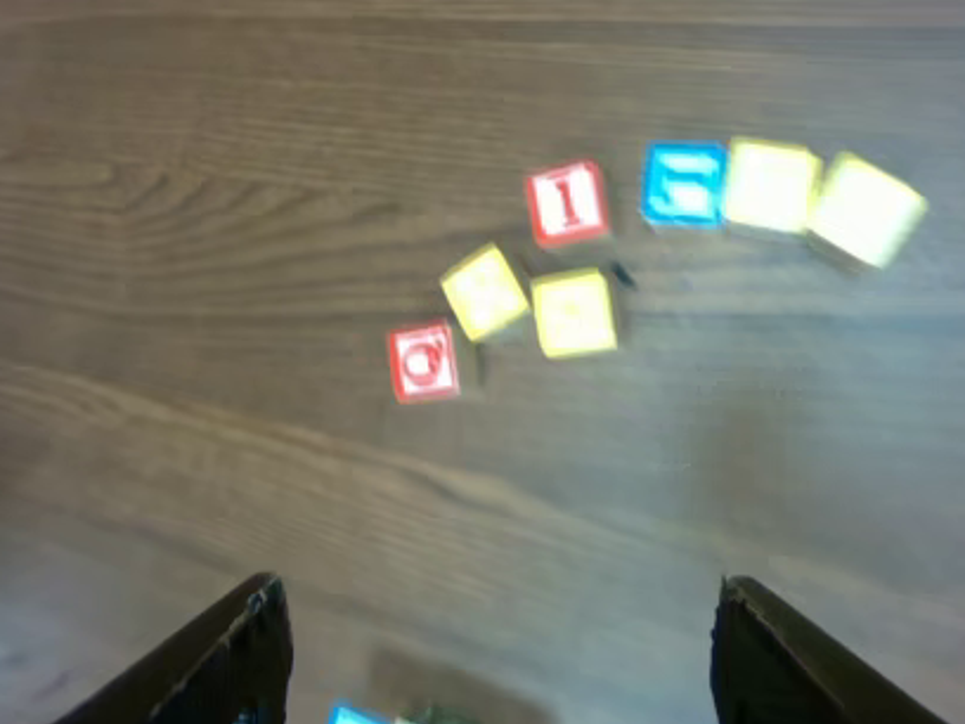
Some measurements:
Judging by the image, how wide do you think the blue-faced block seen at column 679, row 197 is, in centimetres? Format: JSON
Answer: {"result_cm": 2.9}
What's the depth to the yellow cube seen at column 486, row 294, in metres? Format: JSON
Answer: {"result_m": 0.316}
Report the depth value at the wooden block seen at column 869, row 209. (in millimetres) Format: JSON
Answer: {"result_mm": 270}
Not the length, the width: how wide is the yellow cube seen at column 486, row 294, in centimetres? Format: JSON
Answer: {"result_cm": 2.8}
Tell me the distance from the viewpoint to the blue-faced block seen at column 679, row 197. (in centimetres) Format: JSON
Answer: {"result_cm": 29.3}
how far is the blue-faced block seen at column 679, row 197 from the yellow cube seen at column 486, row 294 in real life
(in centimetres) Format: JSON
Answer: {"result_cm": 8.6}
